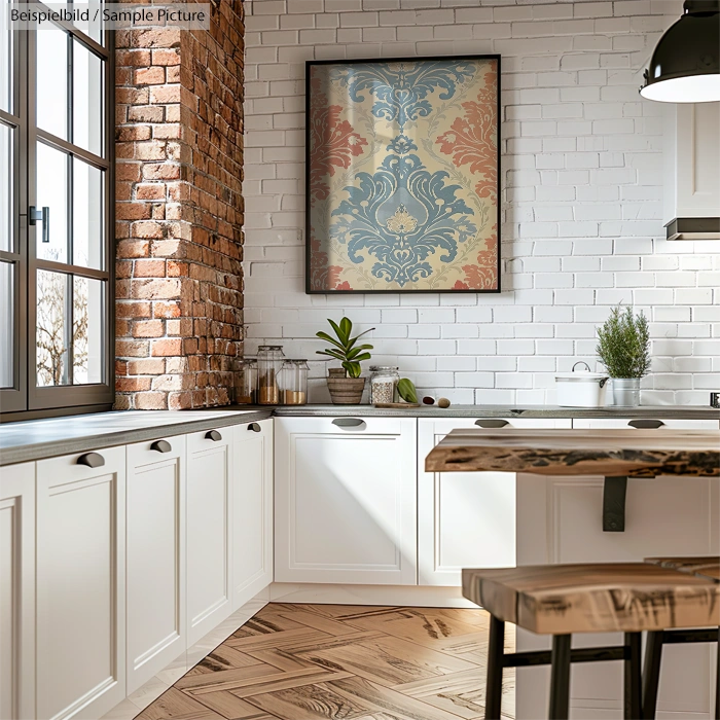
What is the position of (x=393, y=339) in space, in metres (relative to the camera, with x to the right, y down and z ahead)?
(0.17, -0.10, 4.43)

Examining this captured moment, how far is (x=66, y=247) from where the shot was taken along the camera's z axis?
3229mm

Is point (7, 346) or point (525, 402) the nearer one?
point (7, 346)

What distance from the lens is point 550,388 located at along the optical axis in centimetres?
433

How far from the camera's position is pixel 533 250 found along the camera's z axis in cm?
436

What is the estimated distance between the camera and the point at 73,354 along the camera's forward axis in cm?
327

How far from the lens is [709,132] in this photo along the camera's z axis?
3.96m

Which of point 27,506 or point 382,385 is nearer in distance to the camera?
point 27,506

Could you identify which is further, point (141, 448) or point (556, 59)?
point (556, 59)

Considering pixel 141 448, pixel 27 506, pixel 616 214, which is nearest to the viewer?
pixel 27 506

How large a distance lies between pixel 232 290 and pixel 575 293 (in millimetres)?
1664

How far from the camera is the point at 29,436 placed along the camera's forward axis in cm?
214

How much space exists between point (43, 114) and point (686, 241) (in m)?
2.91

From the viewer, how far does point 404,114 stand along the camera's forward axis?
438 centimetres

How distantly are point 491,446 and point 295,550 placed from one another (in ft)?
7.87

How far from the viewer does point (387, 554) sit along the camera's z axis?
153 inches

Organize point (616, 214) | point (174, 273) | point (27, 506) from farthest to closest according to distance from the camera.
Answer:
point (616, 214) → point (174, 273) → point (27, 506)

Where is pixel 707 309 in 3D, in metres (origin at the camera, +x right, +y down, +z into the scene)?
(1.66, -0.24, 4.27)

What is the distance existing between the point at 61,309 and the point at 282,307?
4.90 feet

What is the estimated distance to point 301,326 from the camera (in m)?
4.48

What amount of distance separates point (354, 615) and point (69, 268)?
1855mm

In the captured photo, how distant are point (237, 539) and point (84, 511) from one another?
50.6 inches

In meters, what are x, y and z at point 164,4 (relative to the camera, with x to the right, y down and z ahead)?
(-0.79, -1.44, 3.62)
